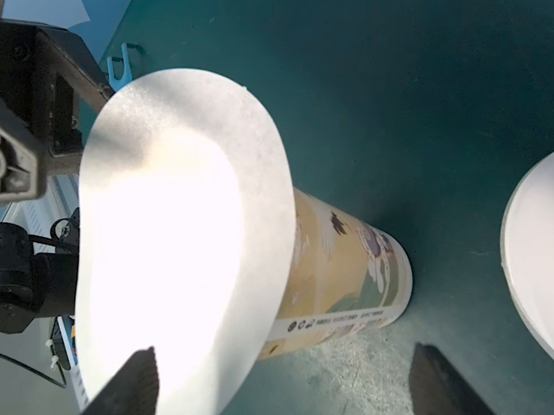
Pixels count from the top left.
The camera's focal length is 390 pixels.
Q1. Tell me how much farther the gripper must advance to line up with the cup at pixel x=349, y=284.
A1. 7.1 cm

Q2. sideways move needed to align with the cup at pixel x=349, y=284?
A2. 3.3 cm right

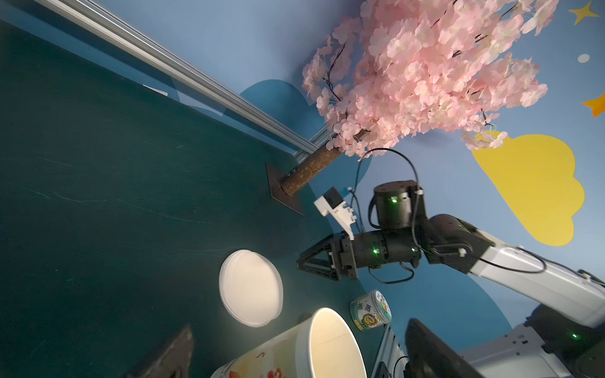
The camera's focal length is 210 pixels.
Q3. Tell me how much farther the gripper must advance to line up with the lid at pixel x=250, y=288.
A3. 19.4 cm

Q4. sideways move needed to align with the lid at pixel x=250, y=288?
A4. 8.0 cm left

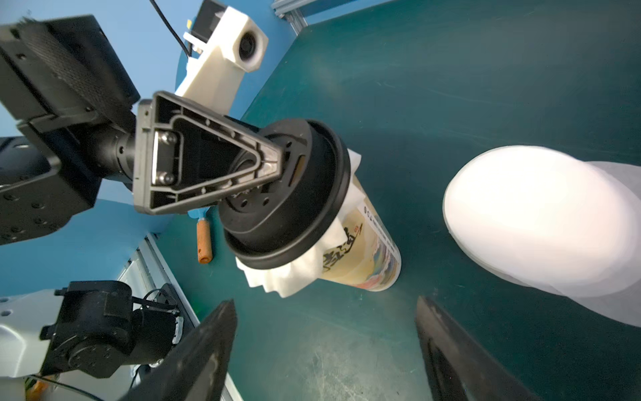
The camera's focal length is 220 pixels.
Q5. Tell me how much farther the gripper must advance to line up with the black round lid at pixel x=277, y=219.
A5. 3.2 cm

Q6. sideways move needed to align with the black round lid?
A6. 2.2 cm left

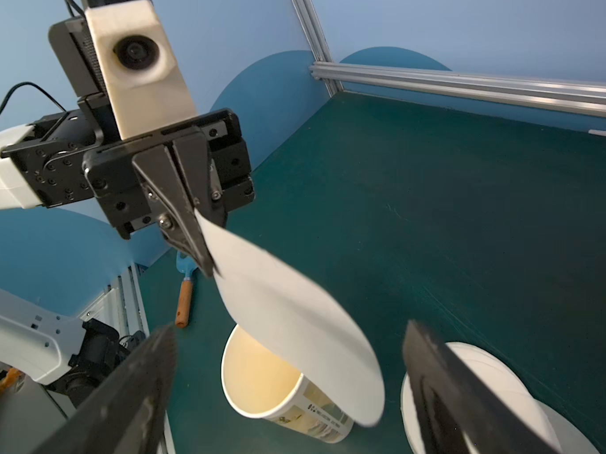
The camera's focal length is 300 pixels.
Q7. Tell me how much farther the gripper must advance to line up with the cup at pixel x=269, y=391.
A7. 10.1 cm

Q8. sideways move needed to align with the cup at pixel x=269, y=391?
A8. 1.2 cm left

